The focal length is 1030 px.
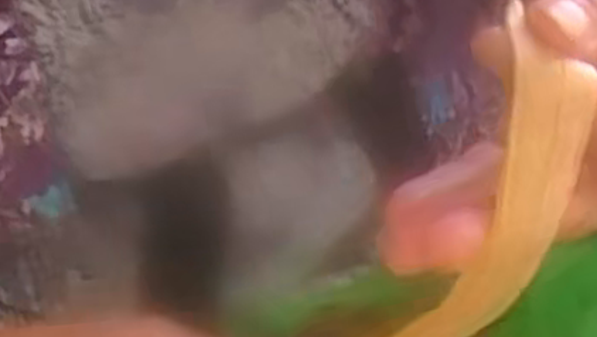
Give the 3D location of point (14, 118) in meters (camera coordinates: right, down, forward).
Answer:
(-0.084, -0.015, 0.306)

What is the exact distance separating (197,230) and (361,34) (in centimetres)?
9.9

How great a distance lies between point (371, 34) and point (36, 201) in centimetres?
13.3

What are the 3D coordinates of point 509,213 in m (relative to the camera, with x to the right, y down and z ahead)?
(0.052, 0.011, 0.252)

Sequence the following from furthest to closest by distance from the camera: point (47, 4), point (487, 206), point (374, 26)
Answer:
1. point (374, 26)
2. point (47, 4)
3. point (487, 206)

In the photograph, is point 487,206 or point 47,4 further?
point 47,4

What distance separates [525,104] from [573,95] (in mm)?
14

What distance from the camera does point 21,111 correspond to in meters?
0.305

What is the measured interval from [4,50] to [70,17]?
0.080 feet

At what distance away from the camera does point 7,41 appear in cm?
29.8

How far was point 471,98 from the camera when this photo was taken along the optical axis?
470 mm

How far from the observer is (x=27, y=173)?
321 mm

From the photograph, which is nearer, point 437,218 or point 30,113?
point 437,218

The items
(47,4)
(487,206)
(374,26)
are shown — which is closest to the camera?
(487,206)

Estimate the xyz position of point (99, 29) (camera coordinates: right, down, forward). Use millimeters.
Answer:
(-61, -43, 319)

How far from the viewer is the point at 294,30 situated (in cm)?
37.1

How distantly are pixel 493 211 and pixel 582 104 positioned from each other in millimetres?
36

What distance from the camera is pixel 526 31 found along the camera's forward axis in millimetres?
260

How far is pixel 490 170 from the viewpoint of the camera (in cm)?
31.5

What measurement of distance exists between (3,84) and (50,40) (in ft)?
0.080

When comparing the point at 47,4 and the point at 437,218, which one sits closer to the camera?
the point at 437,218

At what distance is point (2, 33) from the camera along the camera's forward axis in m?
0.296

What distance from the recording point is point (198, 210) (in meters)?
0.400
